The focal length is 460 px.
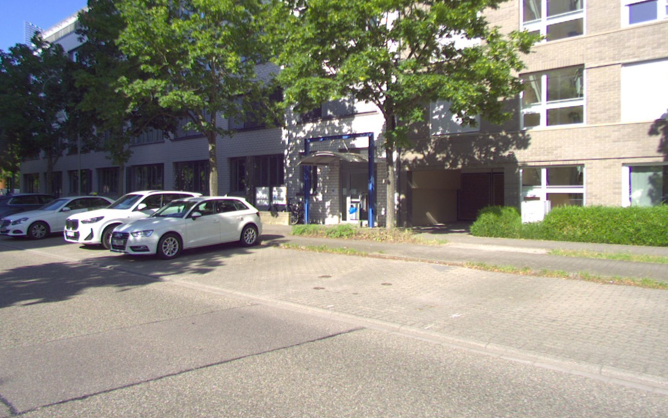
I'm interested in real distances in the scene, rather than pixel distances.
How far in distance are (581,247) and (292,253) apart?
6624mm

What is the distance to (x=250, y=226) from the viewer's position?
1289 centimetres

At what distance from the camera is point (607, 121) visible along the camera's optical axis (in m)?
15.0

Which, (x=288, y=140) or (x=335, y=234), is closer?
(x=335, y=234)

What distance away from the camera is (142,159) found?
32.0m

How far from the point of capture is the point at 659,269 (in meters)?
8.44

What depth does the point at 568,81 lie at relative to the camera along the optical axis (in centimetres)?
1896

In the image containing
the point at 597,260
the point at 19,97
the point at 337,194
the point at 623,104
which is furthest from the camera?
the point at 19,97

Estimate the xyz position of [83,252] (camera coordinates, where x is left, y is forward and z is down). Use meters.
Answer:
(6.70, 11.89, 1.12)

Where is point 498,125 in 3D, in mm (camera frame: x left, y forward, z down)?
(-5938, 17013, -2955)

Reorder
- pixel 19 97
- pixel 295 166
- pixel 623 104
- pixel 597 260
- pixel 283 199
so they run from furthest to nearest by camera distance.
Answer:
1. pixel 19 97
2. pixel 295 166
3. pixel 283 199
4. pixel 623 104
5. pixel 597 260

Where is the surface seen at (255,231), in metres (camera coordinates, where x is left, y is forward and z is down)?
(2.25, 13.01, 0.63)

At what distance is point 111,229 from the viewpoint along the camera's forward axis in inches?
427

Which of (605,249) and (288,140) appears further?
(288,140)

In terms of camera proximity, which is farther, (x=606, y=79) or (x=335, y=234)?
(x=606, y=79)

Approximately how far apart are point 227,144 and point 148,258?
16.2m

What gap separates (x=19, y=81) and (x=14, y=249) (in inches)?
763

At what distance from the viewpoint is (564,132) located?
15684 millimetres

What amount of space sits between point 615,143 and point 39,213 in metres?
19.2

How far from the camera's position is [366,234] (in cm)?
1366

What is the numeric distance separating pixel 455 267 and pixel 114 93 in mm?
13859

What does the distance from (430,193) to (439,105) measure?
4584 millimetres

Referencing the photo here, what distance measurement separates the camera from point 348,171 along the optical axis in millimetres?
21277
